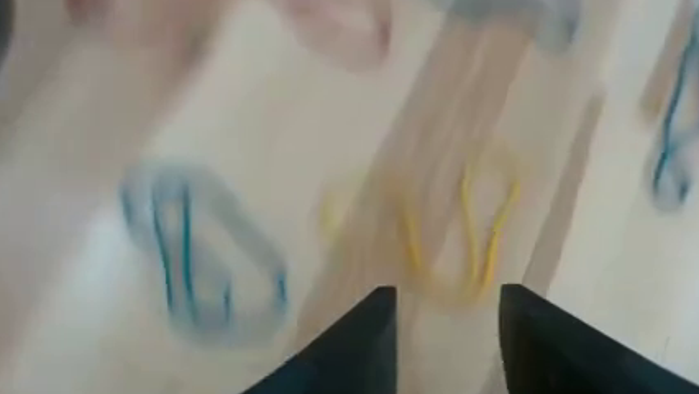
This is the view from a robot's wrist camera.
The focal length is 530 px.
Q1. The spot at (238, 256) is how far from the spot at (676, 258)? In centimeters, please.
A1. 23.2

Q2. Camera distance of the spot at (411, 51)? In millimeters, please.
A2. 267

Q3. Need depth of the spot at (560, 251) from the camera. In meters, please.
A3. 0.260

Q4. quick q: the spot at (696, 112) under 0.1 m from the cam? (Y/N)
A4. N

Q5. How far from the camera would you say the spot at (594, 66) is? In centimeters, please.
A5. 29.1

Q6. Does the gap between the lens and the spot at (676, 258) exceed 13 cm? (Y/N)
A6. Y

